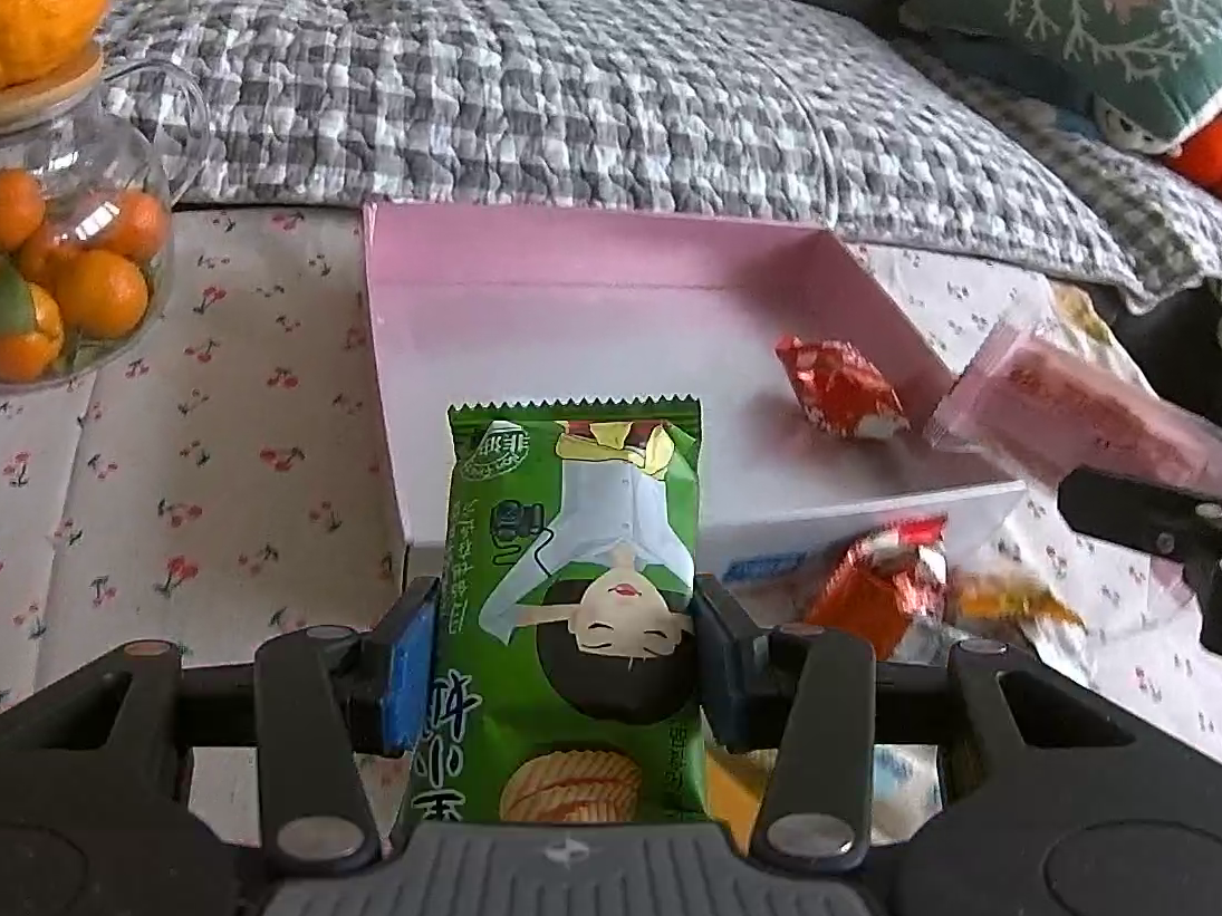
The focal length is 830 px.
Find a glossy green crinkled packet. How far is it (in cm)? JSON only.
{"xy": [560, 697], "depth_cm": 12.2}
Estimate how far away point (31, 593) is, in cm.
24.0
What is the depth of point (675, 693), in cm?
12.2
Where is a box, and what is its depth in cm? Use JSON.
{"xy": [492, 305], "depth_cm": 39.9}
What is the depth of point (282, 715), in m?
0.079
